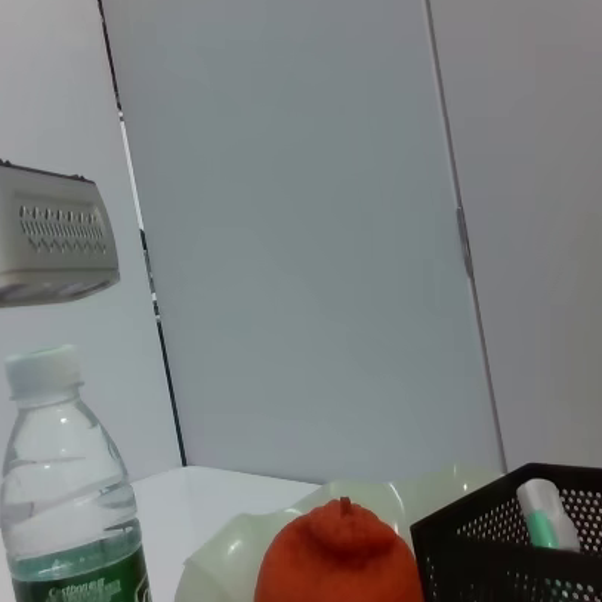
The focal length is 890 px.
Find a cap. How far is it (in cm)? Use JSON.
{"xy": [49, 370], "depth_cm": 39.6}
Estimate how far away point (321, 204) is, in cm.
71.0
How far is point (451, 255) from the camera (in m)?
0.620
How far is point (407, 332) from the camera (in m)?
0.664
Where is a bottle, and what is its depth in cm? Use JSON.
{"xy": [68, 503], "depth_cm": 39.1}
